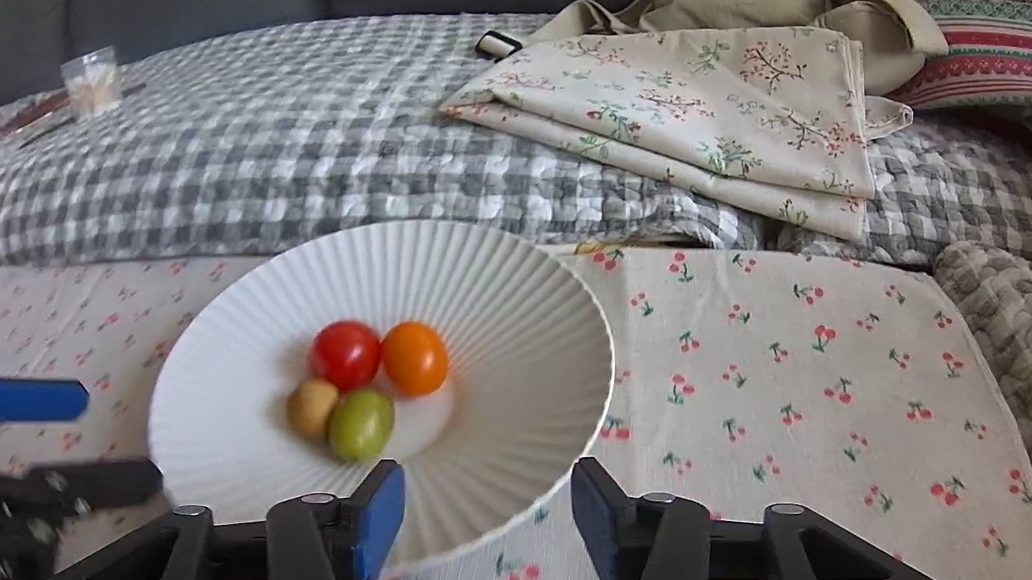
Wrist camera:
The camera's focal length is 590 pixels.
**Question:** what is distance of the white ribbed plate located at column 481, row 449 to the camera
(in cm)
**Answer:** About 24.2 centimetres from the camera.

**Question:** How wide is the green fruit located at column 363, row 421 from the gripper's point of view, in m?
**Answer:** I'd say 0.026 metres.

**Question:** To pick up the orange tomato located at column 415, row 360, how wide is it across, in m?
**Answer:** Best guess: 0.030 metres.

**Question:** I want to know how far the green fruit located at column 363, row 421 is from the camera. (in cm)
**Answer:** Depth: 24.3 centimetres.

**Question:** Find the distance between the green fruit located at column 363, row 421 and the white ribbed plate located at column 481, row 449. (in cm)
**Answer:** The distance is about 5.1 centimetres.

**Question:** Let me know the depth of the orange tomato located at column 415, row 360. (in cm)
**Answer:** Somewhere near 26.8 centimetres.

